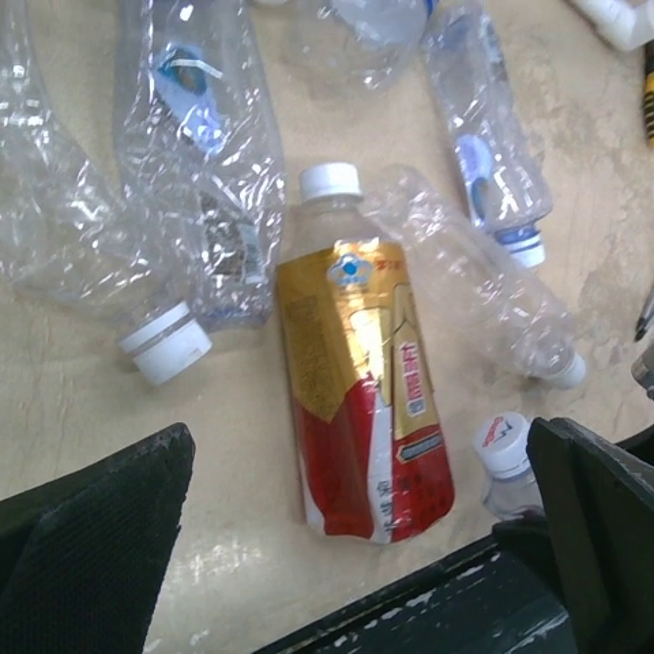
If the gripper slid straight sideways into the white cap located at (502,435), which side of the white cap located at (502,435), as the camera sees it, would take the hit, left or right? left
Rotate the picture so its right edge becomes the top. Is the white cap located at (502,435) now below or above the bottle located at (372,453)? above
